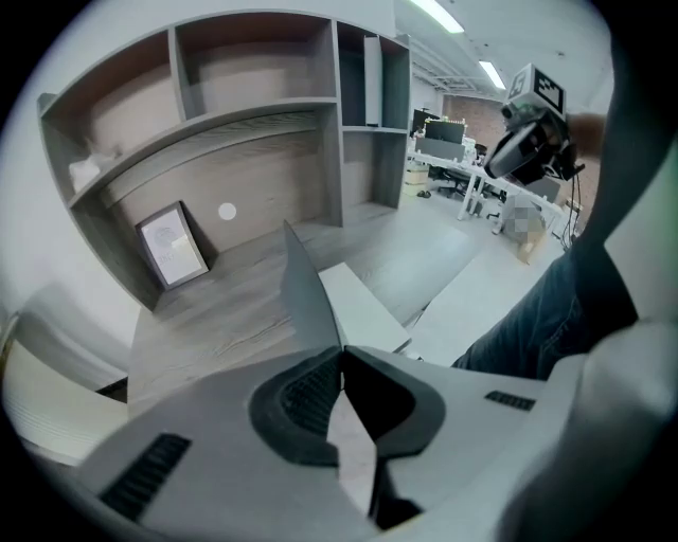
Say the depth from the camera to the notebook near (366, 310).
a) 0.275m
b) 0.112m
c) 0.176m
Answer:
a)
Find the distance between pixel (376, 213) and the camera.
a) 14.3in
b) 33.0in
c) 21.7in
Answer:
c)
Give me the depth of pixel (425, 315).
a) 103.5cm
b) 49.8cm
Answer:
a)
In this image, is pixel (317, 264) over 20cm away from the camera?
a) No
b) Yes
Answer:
b)
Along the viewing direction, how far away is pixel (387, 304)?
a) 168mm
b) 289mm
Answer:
b)
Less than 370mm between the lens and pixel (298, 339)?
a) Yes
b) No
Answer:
a)
